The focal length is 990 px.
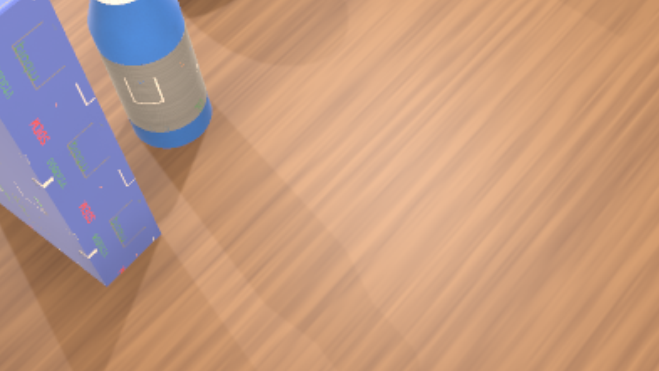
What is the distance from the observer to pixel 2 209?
0.54 metres

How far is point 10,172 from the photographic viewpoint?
45.0 cm

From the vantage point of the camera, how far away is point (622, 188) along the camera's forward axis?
0.51 meters

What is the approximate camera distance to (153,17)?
1.553 ft

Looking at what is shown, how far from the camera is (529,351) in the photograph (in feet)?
1.52
